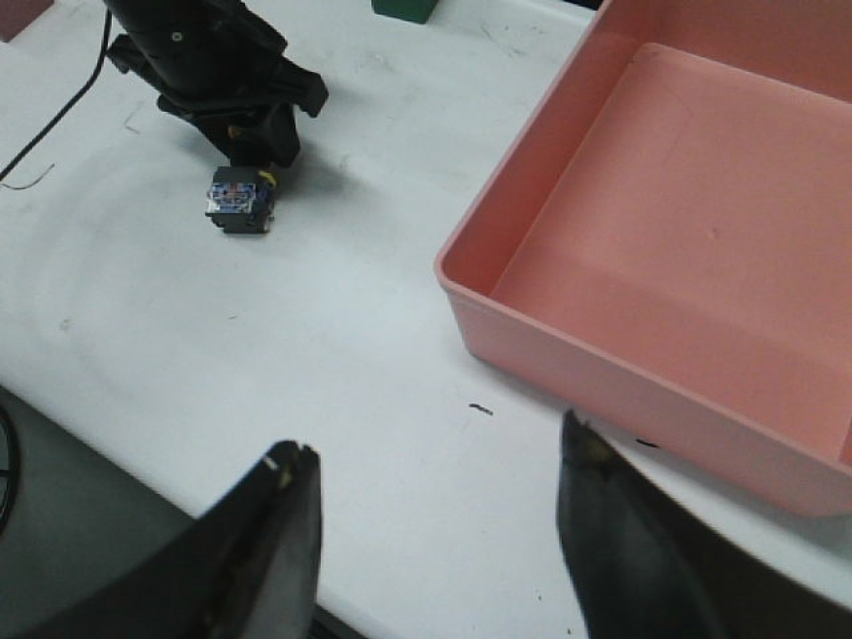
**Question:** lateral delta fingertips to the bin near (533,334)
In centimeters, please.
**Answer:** right: 5 cm

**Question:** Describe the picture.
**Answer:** A gripper's dark fingers point over a white table with an empty pink bin on the right and a black robotic device with a cable at the upper left.

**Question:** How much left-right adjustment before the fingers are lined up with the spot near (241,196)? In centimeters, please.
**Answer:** left: 13 cm

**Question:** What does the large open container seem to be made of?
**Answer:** It seems to be made of plastic.

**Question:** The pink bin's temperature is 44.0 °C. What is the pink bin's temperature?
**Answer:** The pink bin's temperature is 44.0 °C.

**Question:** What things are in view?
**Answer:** Pink bin, white table, black robotic device, cable, gripper fingers

